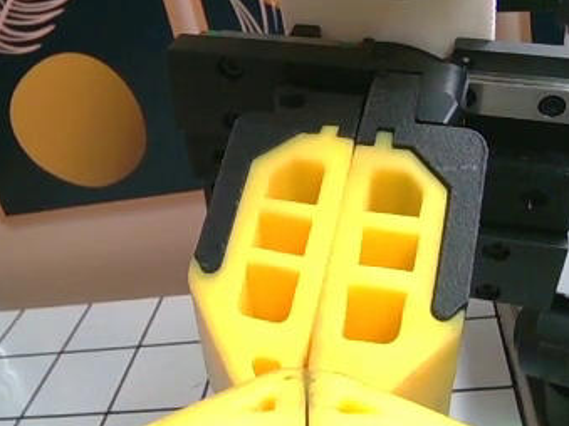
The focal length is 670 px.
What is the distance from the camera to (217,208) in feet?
0.43

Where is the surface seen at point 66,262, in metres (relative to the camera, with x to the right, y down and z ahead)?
(-0.305, 0.068, 0.937)

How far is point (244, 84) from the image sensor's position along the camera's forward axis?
0.16 m

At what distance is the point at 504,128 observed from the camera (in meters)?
0.16

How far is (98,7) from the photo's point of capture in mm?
755

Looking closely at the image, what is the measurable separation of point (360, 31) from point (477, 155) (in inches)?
2.00

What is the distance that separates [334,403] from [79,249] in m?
0.89

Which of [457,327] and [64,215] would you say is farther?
[64,215]

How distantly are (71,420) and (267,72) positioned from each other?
2.079 ft

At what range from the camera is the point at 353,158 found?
0.13m

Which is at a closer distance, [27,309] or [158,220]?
[158,220]

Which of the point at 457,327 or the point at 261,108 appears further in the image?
the point at 261,108

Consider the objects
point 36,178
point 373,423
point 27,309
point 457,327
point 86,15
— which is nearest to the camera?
point 373,423

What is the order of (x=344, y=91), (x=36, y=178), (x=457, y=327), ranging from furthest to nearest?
1. (x=36, y=178)
2. (x=344, y=91)
3. (x=457, y=327)

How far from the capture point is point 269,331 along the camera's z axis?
117 mm

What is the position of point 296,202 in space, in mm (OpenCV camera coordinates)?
(2, -2, 138)

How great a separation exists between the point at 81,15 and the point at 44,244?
1.094 feet

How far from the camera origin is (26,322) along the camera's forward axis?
0.87 m

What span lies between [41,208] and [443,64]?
2.769 feet

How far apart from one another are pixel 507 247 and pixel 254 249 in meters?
0.07

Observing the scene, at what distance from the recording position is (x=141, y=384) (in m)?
0.72

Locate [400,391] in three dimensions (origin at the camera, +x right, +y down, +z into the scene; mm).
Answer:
(19, 29, 111)

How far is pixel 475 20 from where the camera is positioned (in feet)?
0.49
